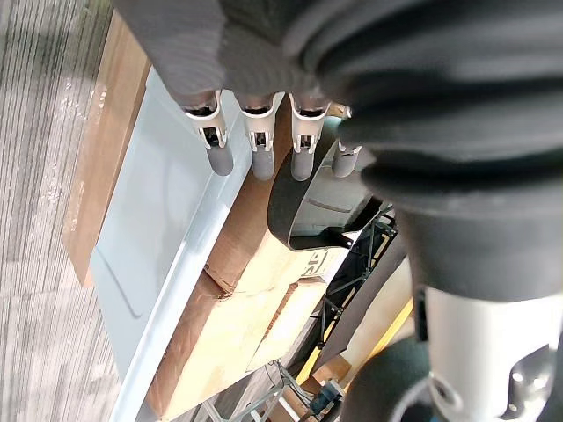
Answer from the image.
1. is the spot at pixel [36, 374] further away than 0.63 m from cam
Yes.
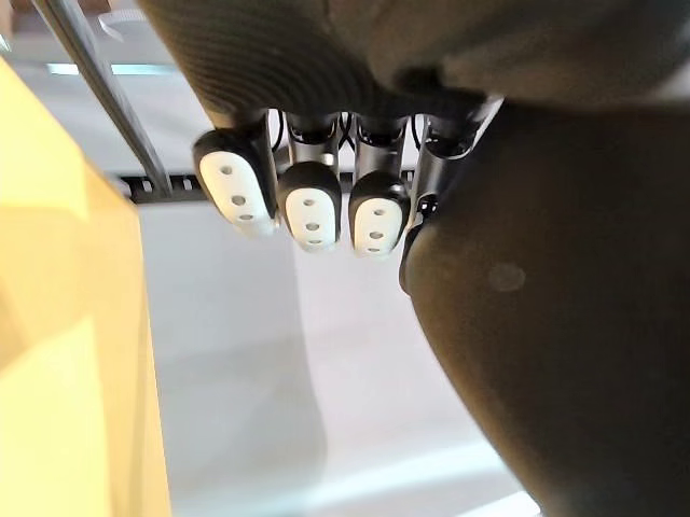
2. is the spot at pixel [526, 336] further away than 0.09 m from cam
No.
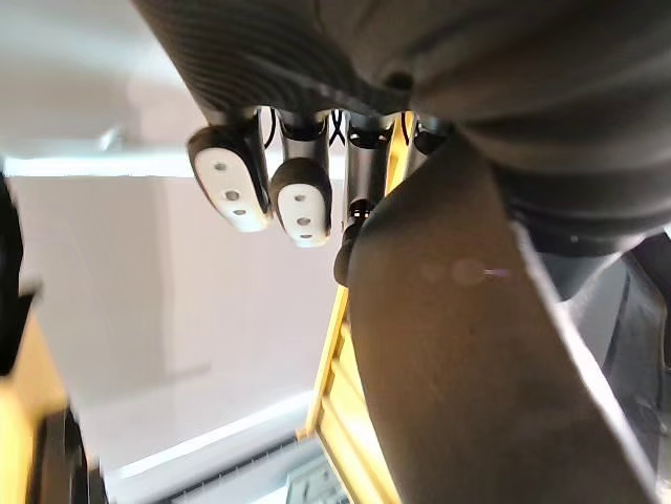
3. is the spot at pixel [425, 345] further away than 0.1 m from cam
No.
